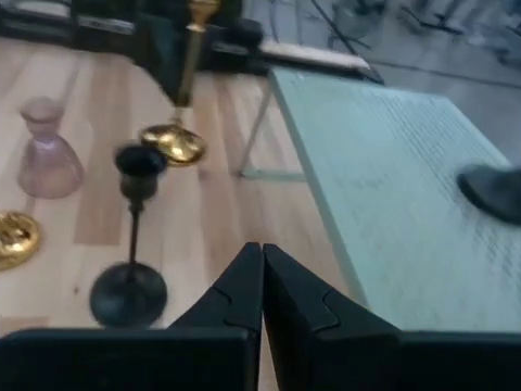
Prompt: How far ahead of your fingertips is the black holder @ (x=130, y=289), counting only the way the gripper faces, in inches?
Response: Still 6.7 inches.

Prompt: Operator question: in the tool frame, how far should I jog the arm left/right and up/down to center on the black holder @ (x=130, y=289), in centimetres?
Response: Move the gripper 9.9 centimetres left and 13.1 centimetres down.

